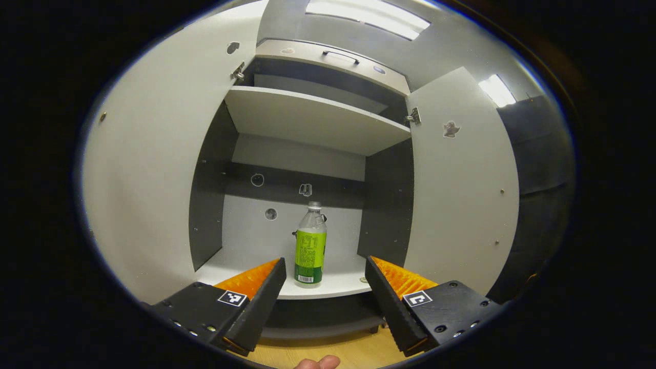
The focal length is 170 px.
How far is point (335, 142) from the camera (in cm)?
49.5
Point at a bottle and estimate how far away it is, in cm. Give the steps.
Pixel: (310, 232)
Edge pixels: (296, 241), (325, 243)
Span in the image = sqrt((325 - 296)^2 + (243 - 241)^2) = 29 px
True span ≈ 5.3 cm
Depth = focal length * true span / span in the image = 170 * 5.3 / 29 = 31.1 cm
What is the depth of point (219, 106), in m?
0.20
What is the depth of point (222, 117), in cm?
26.2
